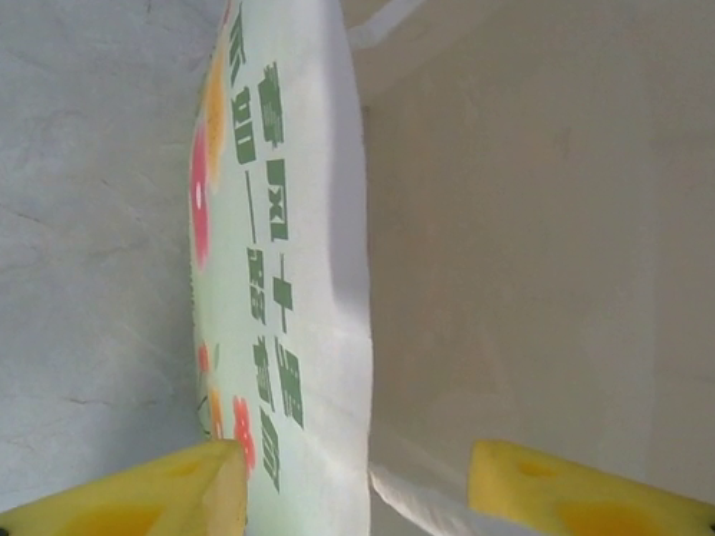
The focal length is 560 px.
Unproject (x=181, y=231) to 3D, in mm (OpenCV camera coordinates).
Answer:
(-105, -22, 332)

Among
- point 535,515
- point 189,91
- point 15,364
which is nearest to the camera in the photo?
point 535,515

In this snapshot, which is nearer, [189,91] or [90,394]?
[90,394]

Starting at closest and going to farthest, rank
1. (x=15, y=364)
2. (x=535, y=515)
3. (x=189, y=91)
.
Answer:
(x=535, y=515), (x=15, y=364), (x=189, y=91)

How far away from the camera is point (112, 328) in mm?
317

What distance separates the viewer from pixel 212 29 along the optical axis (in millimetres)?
340

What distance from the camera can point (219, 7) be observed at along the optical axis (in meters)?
0.34

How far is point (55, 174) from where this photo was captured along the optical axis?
30.6cm

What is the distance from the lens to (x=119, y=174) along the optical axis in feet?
1.05

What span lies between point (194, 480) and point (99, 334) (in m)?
0.27

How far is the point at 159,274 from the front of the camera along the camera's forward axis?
1.074 feet

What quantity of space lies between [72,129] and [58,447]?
0.577 ft

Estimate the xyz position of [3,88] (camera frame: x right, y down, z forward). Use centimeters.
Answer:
(-19.1, -9.7, 29.7)

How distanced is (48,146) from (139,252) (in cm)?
7.5

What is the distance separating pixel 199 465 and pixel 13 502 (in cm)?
28.8

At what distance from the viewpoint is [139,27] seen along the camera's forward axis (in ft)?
1.06

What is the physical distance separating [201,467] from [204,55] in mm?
311

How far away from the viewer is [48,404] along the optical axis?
0.30m

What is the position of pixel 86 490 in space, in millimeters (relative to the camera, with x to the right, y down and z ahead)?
(-35, 29, 72)

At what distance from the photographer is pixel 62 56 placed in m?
0.31

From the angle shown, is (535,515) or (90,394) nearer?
(535,515)
